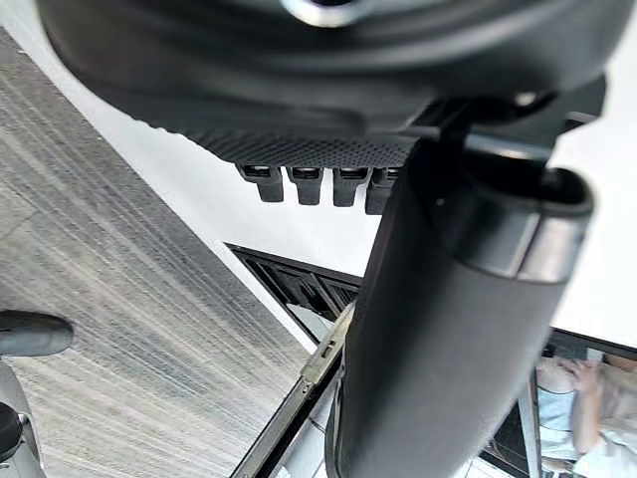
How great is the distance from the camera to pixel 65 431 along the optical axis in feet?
1.83

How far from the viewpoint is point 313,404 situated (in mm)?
320

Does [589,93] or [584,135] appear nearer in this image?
[589,93]

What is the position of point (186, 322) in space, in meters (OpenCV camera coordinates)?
(-0.342, 0.157, 0.691)

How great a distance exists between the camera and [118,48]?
40mm

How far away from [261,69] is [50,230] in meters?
0.66

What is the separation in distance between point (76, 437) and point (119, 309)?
0.861ft

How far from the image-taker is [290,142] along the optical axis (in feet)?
0.24

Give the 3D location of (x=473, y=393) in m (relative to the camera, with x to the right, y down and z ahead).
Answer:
(0.022, 0.022, 0.047)

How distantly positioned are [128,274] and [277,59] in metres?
0.69

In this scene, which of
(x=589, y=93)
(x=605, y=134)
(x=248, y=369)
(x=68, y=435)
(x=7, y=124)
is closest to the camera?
(x=589, y=93)

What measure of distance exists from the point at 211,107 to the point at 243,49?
0.038 feet

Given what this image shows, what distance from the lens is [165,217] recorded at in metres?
0.62

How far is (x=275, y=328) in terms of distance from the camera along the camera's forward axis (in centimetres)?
87.7

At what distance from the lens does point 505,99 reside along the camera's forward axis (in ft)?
0.15

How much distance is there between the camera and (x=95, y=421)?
593 millimetres

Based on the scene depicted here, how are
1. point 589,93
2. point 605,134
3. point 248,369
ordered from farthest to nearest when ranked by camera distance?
point 248,369 > point 605,134 > point 589,93

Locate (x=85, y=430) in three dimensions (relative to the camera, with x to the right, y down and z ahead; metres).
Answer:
(-0.495, 0.350, 0.583)

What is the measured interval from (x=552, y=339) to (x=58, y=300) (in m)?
0.71

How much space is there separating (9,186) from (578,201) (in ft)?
2.27

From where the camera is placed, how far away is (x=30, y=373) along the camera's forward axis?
0.51 m

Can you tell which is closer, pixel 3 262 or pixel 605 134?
pixel 605 134

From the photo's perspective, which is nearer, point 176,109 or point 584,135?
point 176,109
